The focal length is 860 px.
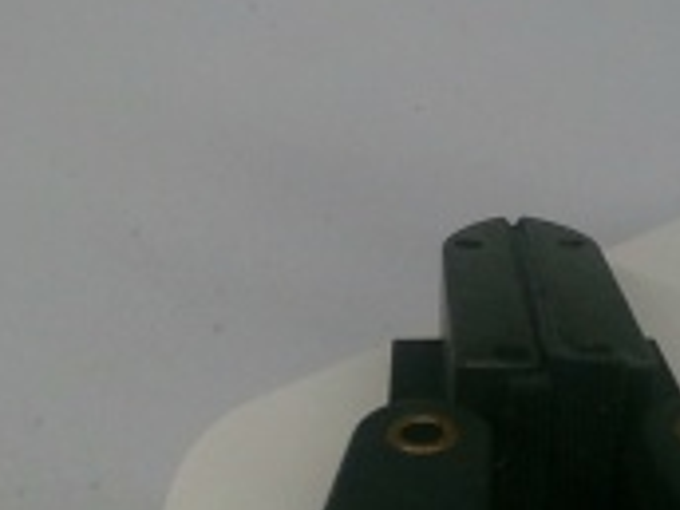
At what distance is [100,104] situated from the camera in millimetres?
184

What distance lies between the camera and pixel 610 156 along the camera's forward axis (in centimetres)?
16.4

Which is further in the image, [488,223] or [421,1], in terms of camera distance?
[421,1]

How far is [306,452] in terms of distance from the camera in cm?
11.0

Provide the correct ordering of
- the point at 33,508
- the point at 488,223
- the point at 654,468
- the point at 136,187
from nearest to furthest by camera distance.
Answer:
the point at 654,468 < the point at 488,223 < the point at 33,508 < the point at 136,187

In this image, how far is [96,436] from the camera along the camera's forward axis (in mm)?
145

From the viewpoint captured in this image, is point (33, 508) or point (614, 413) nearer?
point (614, 413)

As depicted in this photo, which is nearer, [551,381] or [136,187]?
[551,381]

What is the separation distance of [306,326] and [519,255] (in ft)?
0.21

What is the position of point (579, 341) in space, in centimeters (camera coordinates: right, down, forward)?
(2.2, 0.8, 7.6)

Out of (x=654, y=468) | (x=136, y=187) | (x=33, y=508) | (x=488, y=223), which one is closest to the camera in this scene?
(x=654, y=468)

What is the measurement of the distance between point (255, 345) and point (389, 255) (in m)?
0.03

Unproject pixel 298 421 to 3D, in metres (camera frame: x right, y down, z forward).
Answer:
(-0.005, 0.021, 0.113)

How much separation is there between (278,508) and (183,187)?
0.277 feet

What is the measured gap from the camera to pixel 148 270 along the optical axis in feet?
0.53

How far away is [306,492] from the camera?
10.5 centimetres

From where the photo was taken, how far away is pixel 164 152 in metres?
0.17

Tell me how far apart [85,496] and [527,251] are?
0.280ft

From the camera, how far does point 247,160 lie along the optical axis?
6.78 inches

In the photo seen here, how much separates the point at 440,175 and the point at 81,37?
0.09 metres

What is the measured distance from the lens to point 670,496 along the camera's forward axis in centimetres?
6.3

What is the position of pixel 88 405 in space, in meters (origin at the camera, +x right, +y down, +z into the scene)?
(-0.042, 0.025, 0.149)
